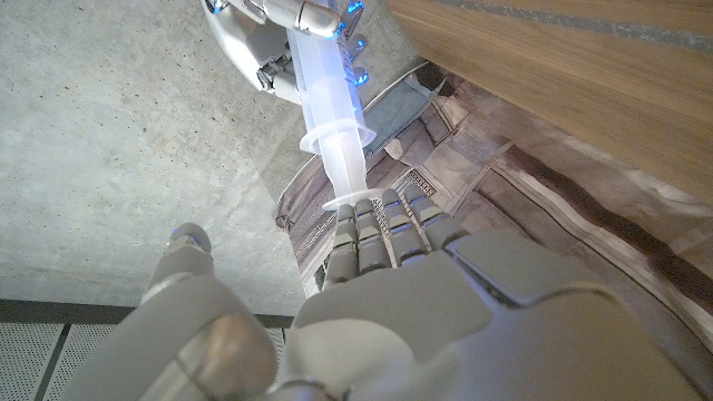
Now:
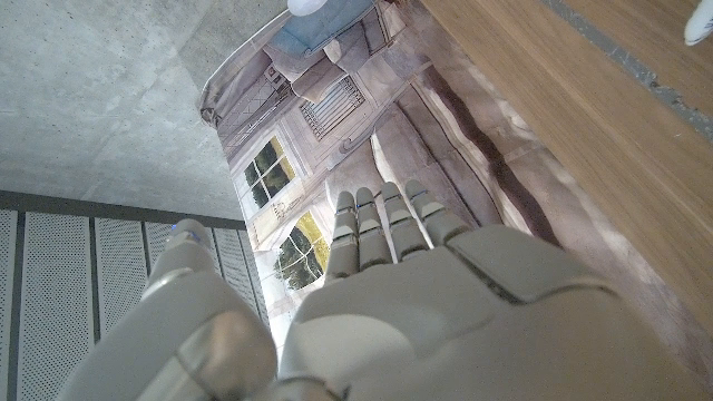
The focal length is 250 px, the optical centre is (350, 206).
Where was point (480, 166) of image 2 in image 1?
[632, 263]
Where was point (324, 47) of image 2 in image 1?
[385, 147]
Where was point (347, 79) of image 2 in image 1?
[412, 173]
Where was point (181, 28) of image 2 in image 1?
[263, 156]
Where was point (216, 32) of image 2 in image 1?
[290, 153]
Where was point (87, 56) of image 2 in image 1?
[194, 191]
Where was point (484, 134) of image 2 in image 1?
[618, 216]
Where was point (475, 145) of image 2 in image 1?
[610, 232]
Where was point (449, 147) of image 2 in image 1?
[569, 238]
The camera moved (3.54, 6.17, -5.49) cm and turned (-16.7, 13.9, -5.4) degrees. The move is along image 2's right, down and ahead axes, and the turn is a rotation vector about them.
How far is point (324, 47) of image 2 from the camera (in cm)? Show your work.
Match in image 1: (385, 147)
Lens distortion: small, but non-square pixels can throw off triangulation
Estimated depth ≈ 84.8 cm
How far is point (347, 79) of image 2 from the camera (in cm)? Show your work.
Match in image 1: (412, 173)
Lens distortion: small, but non-square pixels can throw off triangulation
Estimated depth ≈ 76.5 cm
